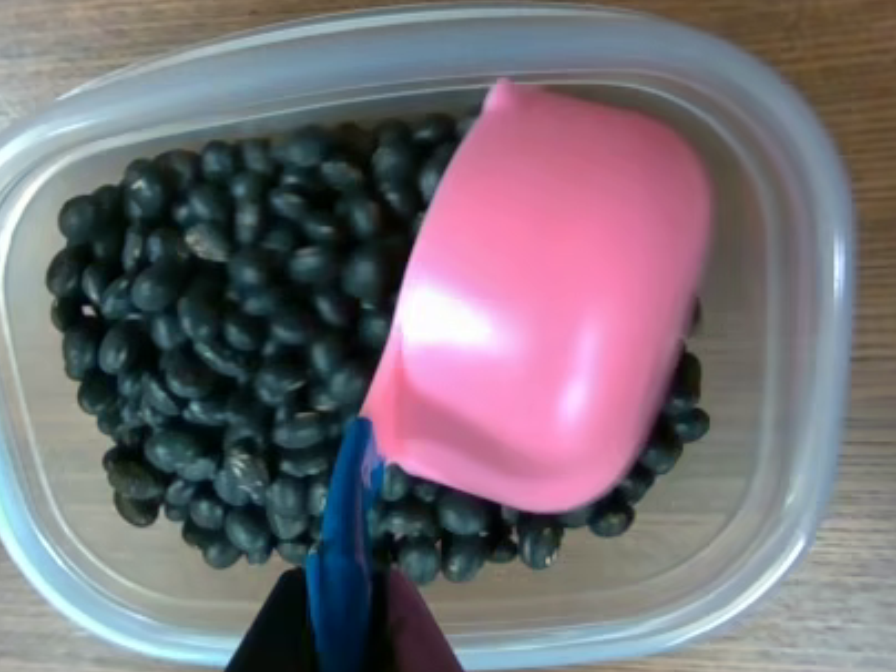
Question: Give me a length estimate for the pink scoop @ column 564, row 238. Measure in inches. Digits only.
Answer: 2.6

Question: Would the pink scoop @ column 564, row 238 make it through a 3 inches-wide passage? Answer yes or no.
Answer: Yes.

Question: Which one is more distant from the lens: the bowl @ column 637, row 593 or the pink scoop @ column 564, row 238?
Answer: bowl

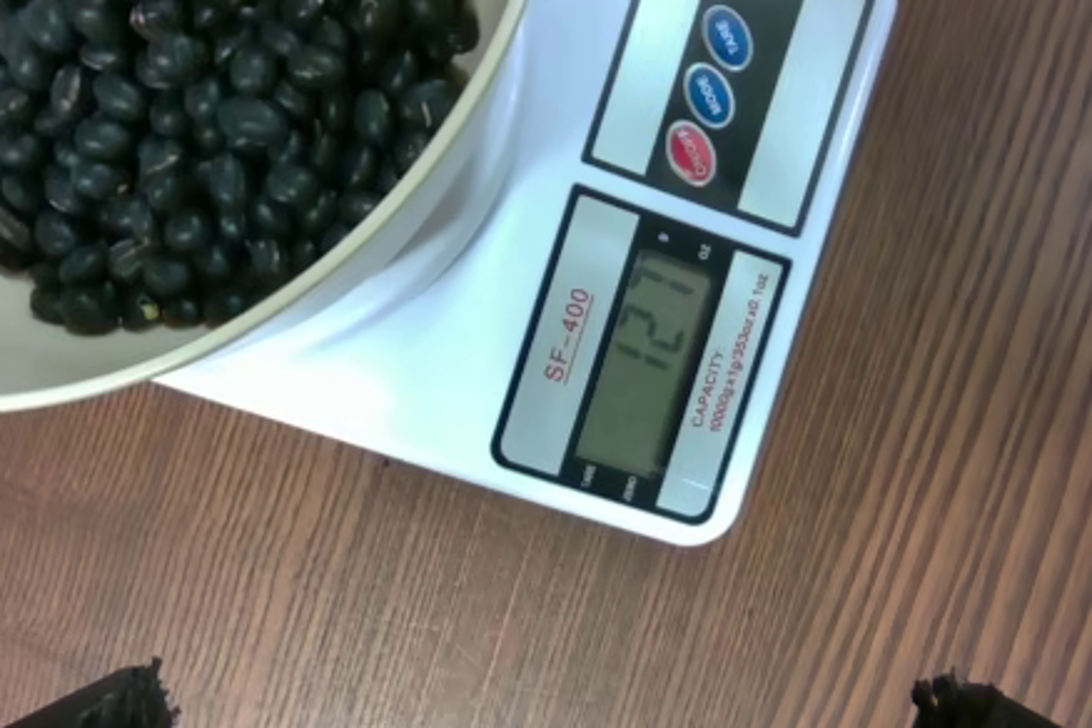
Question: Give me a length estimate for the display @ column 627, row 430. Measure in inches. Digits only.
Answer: 2.0

